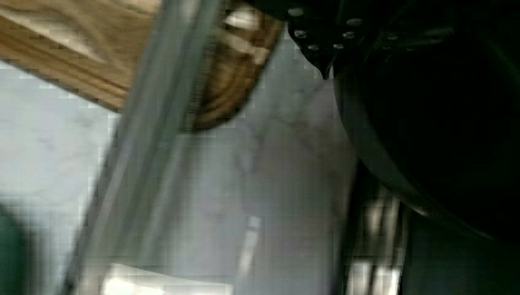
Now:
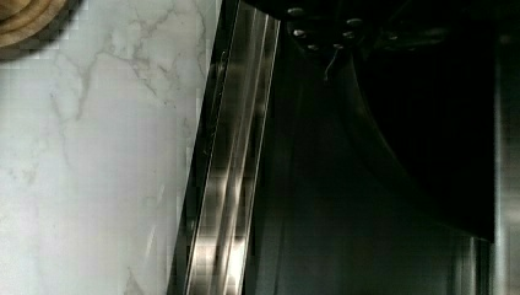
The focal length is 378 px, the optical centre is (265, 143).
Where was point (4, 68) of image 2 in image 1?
[201, 136]
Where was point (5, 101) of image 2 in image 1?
[204, 159]
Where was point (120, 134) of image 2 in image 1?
[284, 185]
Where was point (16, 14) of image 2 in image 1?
[216, 94]
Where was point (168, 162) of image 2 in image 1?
[321, 210]
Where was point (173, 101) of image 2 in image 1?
[325, 157]
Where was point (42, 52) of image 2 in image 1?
[229, 120]
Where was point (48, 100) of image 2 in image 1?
[233, 157]
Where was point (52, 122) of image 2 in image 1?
[236, 175]
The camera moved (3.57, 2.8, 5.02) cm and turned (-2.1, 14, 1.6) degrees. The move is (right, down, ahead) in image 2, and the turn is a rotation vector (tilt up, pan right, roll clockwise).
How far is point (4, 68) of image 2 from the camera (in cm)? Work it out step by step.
Match in image 1: (201, 136)
Lens distortion: small
Corrected for the turn = (201, 136) rotated by (2.1, -14, -1.6) degrees = (99, 124)
Parallax in x = 99 - 4 = 95 px
Pixels from centre = 99 - 265 = -166 px
Depth = (focal length * move right - pixels from centre * move ahead) / parallax = (378 * 3.57 - (-166) * 5.02) / 95 = (1349.46 - (-833.32)) / 95 = 2182.78 / 95 = 23.0 cm
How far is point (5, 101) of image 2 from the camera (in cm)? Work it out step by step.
Match in image 1: (204, 159)
Lens distortion: small
Corrected for the turn = (204, 159) rotated by (2.1, -14, -1.6) degrees = (104, 149)
Parallax in x = 104 - 5 = 99 px
Pixels from centre = 104 - 265 = -161 px
Depth = (focal length * move right - pixels from centre * move ahead) / parallax = (378 * 3.57 - (-161) * 5.02) / 99 = (1349.46 - (-808.22)) / 99 = 2157.68 / 99 = 21.8 cm
